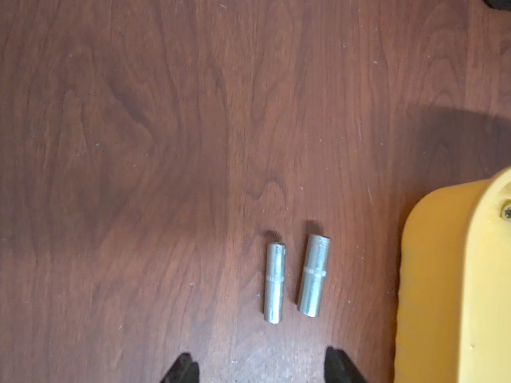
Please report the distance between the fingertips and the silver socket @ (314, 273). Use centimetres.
9.1 cm.
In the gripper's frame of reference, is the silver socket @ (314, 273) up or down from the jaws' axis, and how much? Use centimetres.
Down by 3.6 cm.
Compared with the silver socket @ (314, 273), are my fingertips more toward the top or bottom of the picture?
Bottom.
